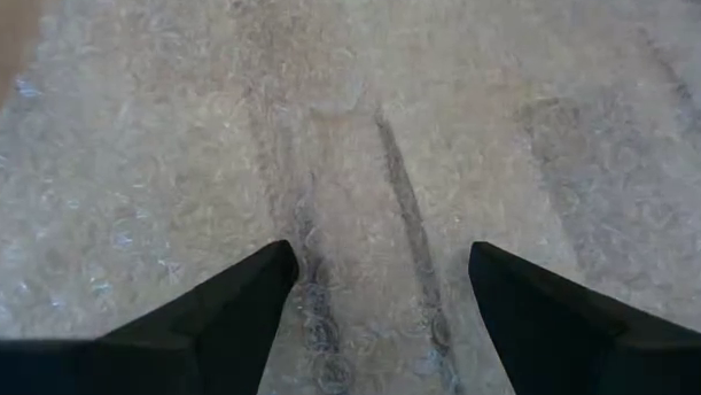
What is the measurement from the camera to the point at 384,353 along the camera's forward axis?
0.346 ft

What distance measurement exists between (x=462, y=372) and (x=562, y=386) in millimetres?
41

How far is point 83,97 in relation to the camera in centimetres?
11.1

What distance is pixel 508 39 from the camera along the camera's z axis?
0.133 metres

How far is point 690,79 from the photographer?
135 millimetres

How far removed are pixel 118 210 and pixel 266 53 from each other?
0.216ft

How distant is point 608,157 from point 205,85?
5.33 inches

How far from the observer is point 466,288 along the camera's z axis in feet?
0.369

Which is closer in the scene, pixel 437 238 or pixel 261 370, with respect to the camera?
pixel 261 370

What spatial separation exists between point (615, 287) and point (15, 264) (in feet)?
0.572

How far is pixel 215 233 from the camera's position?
0.351ft

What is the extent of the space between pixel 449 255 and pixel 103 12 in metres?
0.133

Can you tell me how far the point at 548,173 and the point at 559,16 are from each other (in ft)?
0.202

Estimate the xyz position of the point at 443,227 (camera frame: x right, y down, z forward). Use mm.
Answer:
(29, 9, 116)

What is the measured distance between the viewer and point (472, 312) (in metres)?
0.111

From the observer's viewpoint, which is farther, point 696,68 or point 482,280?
point 696,68

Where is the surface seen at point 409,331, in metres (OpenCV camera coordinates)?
(0.017, 0.039, 0.108)

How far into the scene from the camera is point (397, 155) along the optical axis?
0.119m

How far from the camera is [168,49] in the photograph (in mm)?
117

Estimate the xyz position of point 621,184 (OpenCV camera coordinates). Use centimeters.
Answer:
(9.1, -0.4, 12.4)

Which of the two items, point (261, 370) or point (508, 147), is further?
point (508, 147)
